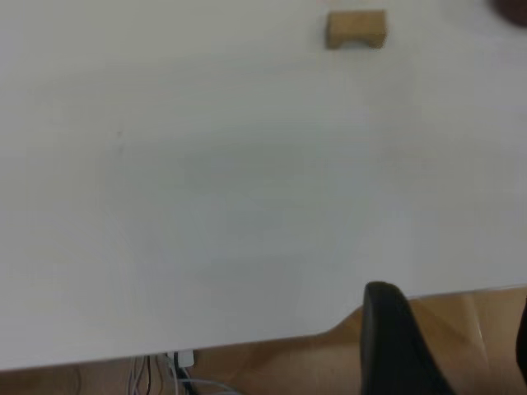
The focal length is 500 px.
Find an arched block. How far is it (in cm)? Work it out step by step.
Position in the image: (356, 28)
Opposite edges: (325, 30), (387, 28)
Size in pixels = √((387 − 325)² + (30 − 28)²) = 62 px
True size ≈ 6.8 cm
Depth = focal length × true size / size in pixels = 500 × 6.8 / 62 = 54.8 cm
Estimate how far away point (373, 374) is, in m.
0.086
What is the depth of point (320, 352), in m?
1.343
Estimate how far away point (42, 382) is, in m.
1.482
